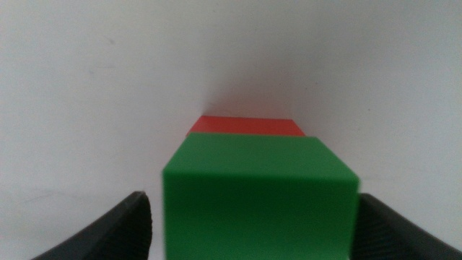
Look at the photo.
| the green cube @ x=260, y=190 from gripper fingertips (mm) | 26 |
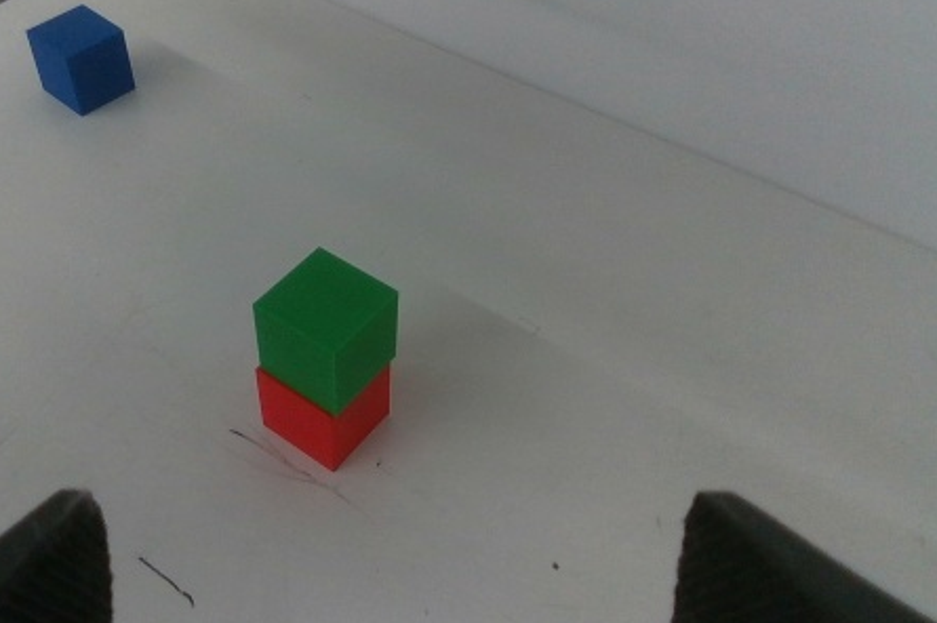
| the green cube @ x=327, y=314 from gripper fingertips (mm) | 302 |
